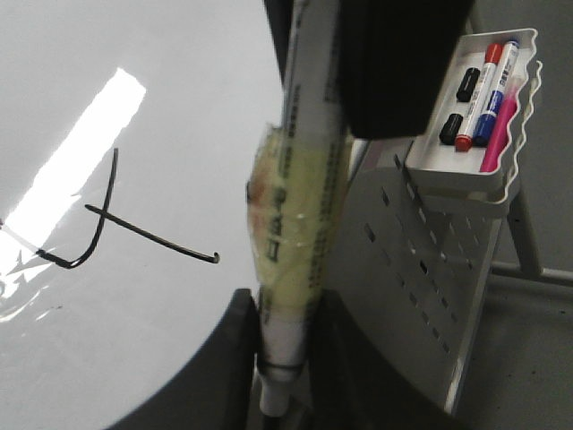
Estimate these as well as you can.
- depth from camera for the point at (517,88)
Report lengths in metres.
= 0.460
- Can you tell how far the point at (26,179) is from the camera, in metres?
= 0.232
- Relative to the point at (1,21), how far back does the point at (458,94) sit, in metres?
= 0.227
